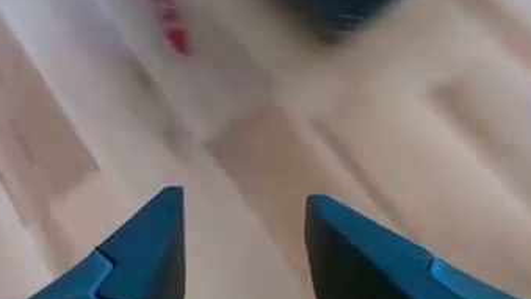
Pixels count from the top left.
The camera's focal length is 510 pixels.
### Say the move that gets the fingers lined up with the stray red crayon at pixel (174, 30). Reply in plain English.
The gripper is lined up with the stray red crayon once it moves 0.029 meters left and 0.012 meters up.

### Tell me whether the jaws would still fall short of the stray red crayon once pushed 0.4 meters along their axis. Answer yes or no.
No

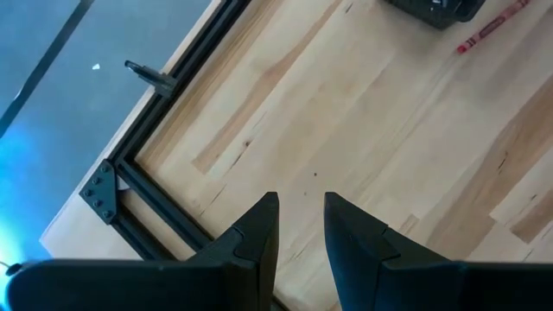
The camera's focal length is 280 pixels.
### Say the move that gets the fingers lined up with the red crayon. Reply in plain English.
The gripper is lined up with the red crayon once it moves 0.198 meters right and 0.075 meters up.

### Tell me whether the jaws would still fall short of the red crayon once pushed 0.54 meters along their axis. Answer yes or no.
No

